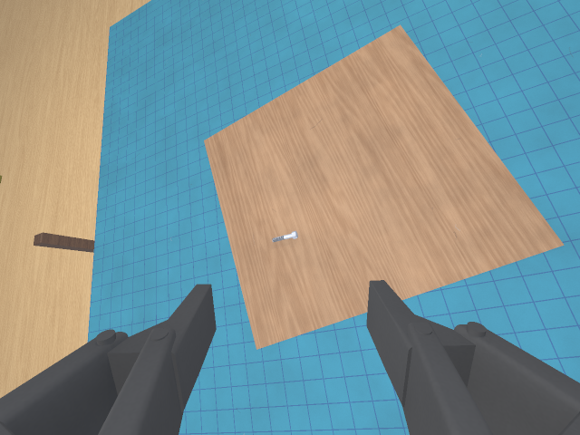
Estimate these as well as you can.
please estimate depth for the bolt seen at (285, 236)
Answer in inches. 11.7 inches
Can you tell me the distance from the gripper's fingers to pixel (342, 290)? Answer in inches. 6.7 inches
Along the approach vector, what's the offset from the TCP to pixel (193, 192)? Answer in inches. 10.7 inches
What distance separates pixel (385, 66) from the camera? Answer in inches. 12.2 inches
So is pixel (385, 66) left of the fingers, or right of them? right
